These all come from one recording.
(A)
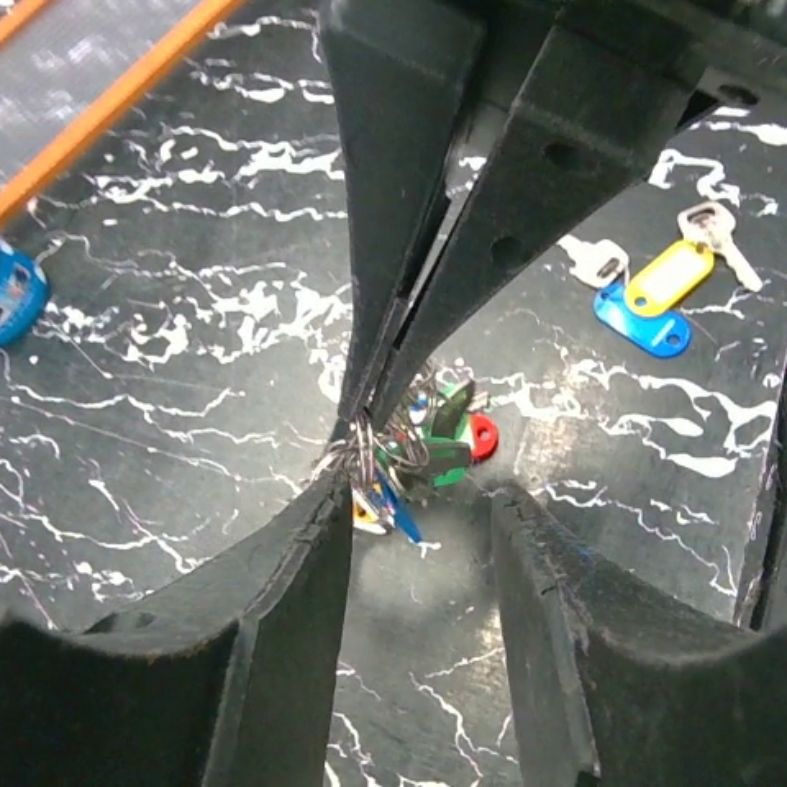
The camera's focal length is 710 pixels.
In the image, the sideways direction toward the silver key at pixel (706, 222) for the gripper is right.
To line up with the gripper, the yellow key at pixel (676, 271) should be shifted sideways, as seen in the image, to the left.
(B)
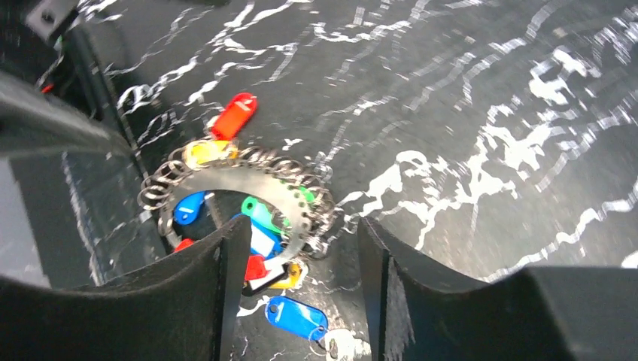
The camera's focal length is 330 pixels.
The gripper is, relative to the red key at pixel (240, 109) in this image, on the right.
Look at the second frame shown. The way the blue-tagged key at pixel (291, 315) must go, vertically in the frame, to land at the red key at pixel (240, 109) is up.
